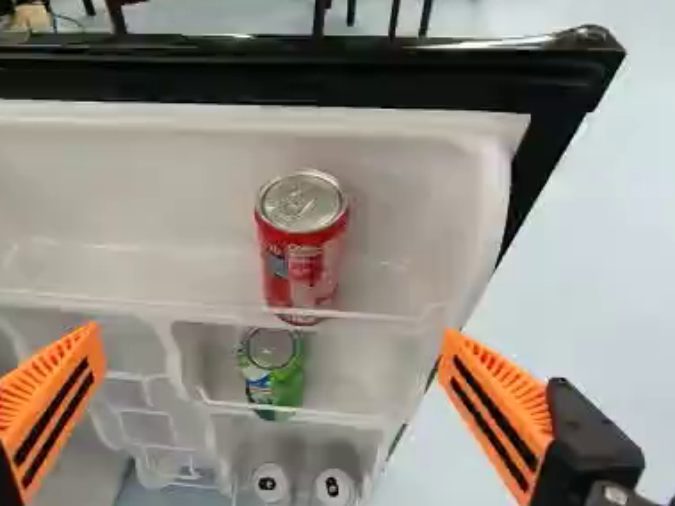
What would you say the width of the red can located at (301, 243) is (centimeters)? about 4.8 centimeters
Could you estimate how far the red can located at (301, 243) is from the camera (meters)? about 0.237 meters
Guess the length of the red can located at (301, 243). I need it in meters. about 0.087 meters
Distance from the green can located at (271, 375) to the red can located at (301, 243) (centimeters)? about 18.3 centimeters
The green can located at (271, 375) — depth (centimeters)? about 37.7 centimeters
